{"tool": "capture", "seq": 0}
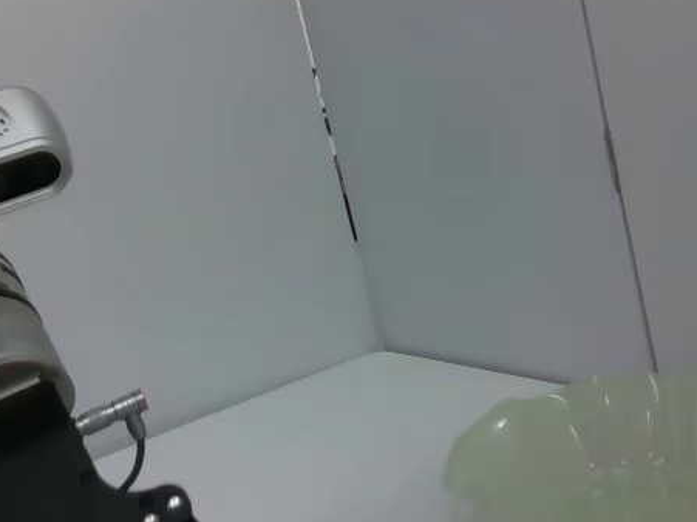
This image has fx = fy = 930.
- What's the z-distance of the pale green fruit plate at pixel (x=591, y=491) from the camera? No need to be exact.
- 59 centimetres
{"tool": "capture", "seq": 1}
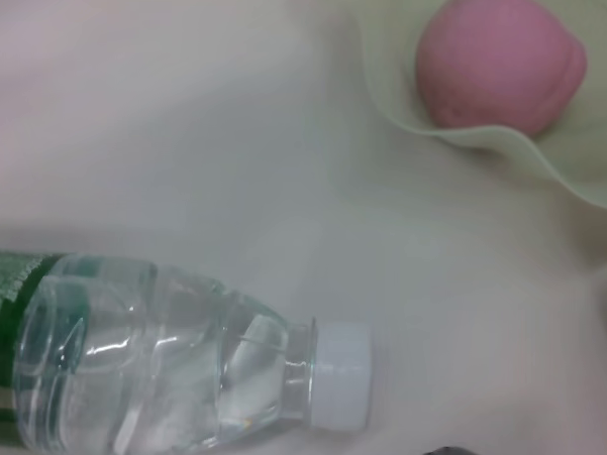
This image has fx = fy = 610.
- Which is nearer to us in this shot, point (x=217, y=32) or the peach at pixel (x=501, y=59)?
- The peach at pixel (x=501, y=59)
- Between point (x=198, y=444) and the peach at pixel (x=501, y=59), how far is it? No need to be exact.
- 17 centimetres
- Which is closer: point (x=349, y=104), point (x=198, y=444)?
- Point (x=198, y=444)
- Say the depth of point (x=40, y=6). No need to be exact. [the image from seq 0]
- 90 centimetres
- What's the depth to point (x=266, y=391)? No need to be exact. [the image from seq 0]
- 104 centimetres
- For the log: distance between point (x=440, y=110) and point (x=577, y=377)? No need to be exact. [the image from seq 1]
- 11 centimetres
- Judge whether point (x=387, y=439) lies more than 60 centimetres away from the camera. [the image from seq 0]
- Yes
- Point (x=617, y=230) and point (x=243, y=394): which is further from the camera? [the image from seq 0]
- Point (x=243, y=394)
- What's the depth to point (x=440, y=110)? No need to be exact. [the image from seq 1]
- 24 centimetres
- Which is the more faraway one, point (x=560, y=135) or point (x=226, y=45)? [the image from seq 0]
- Point (x=226, y=45)
